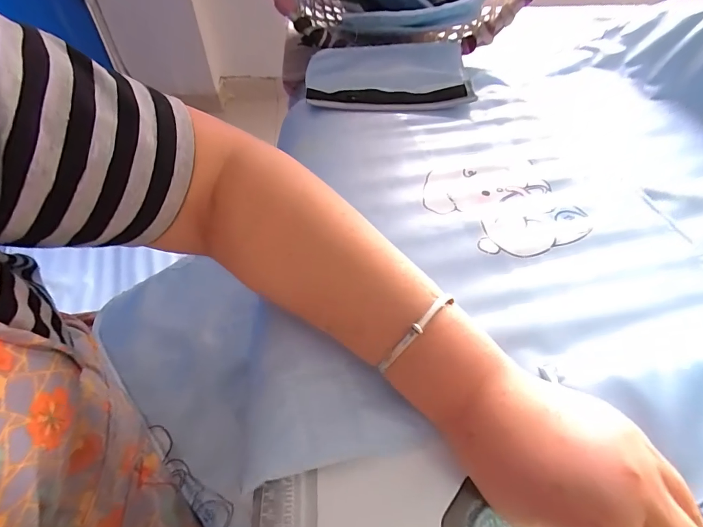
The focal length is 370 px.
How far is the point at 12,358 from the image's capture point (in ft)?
0.572

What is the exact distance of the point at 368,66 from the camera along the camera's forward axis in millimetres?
499

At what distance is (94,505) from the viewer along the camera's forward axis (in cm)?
23.1

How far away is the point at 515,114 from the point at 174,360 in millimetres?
473

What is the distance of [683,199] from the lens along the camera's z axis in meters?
0.356

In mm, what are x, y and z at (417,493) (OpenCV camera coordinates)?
(37, 129, 207)

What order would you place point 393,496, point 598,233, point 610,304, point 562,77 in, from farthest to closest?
1. point 562,77
2. point 598,233
3. point 610,304
4. point 393,496

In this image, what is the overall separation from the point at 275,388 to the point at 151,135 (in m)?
0.167

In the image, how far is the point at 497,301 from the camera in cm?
28.3

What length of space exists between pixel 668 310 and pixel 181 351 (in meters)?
0.431

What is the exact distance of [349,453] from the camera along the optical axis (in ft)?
0.704

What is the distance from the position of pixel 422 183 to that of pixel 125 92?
0.840 ft

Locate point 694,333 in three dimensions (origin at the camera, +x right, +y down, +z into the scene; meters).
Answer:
(0.240, 0.049, 0.258)

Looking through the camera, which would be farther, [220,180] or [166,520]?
[166,520]

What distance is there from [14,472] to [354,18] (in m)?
0.554

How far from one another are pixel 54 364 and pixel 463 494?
23.4cm

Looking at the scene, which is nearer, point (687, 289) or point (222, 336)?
point (687, 289)

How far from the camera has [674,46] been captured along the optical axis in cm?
48.6

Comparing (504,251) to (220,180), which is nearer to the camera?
(220,180)

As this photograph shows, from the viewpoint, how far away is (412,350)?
204 millimetres

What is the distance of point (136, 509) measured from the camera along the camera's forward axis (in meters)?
0.278

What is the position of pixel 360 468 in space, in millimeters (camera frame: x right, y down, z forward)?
(5, 117, 211)

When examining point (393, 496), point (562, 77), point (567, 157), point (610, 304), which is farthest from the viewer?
point (562, 77)
